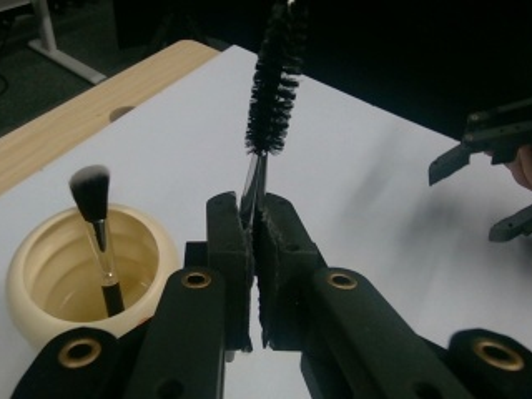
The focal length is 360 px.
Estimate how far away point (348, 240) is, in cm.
37.4
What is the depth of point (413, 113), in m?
0.604
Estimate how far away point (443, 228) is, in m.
0.401
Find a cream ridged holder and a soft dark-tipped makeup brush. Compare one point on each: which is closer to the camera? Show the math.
Cream ridged holder: pixel (54, 291), depth ≈ 26.4 cm
Soft dark-tipped makeup brush: pixel (90, 178), depth ≈ 21.8 cm
Compare the depths: 21.8 < 26.4
Answer: soft dark-tipped makeup brush
